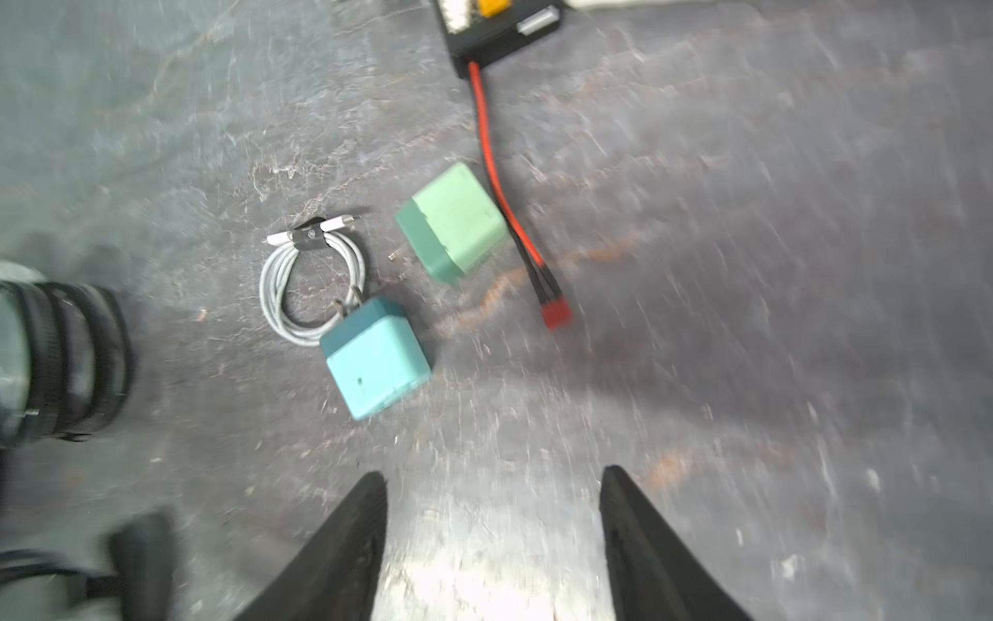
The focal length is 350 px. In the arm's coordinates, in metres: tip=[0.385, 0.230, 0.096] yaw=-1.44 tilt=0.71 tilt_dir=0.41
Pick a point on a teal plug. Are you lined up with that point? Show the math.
Teal plug: at (377, 363)
Where the gripper would land, going straight down: (528, 446)
Gap right in the picture ≈ -0.071 m
Gap up in the picture ≈ 0.038 m
Picture right, in the arm's axes = (cos(yaw), sin(yaw)) = (cos(-1.44), sin(-1.44)) = (0.130, -0.991)
Picture up, in the arm's axes = (-sin(yaw), cos(yaw)) = (0.991, 0.130)
Move = gap right * picture right + gap up * picture up = -0.071 * (0.130, -0.991) + 0.038 * (0.991, 0.130) = (0.028, 0.075) m
Target = tip + move = (0.385, 0.230) + (0.028, 0.075) = (0.413, 0.305) m
Length of the move = sqrt(0.028^2 + 0.075^2) = 0.080 m
Lined up (within 0.02 m)? 0.080 >= 0.02, so no
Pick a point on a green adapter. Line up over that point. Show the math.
Green adapter: at (453, 225)
Where the gripper would land, going straight down: (528, 446)
Gap right in the picture ≈ -0.031 m
Gap up in the picture ≈ 0.100 m
Picture right, in the arm's axes = (cos(yaw), sin(yaw)) = (cos(-1.44), sin(-1.44)) = (0.130, -0.991)
Picture up, in the arm's axes = (-sin(yaw), cos(yaw)) = (0.991, 0.130)
Move = gap right * picture right + gap up * picture up = -0.031 * (0.130, -0.991) + 0.100 * (0.991, 0.130) = (0.095, 0.044) m
Target = tip + move = (0.385, 0.230) + (0.095, 0.044) = (0.480, 0.274) m
Length of the move = sqrt(0.095^2 + 0.044^2) = 0.105 m
Lined up to begin with (within 0.02 m)? 0.105 >= 0.02, so no
